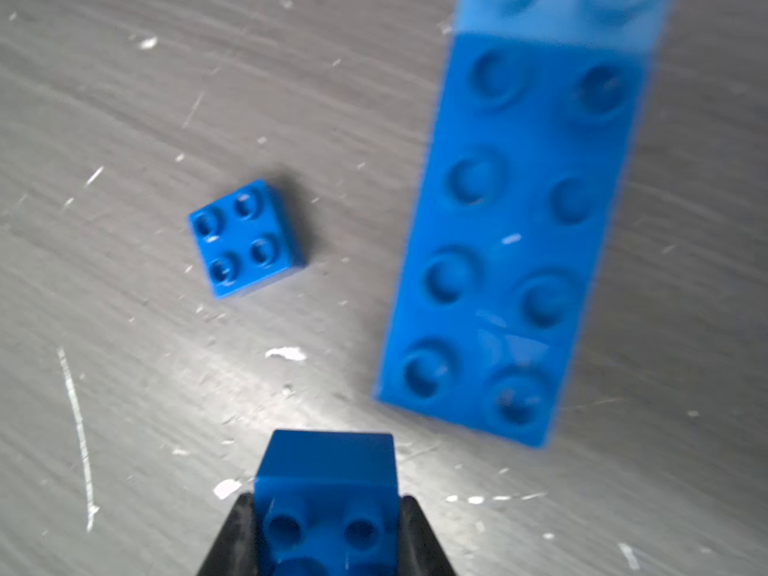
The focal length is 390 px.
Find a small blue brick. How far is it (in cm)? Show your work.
Location: (327, 496)
Opposite edges: (257, 524), (397, 529)
Apparent size = √((397 − 257)² + (529 − 524)²) = 140 px
True size ≈ 2.9 cm
Distance from the camera = focal length × true size ÷ apparent size = 390 × 2.9 ÷ 140 = 8.1 cm
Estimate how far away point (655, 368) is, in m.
0.13
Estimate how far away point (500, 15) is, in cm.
6.5
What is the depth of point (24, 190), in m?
0.18
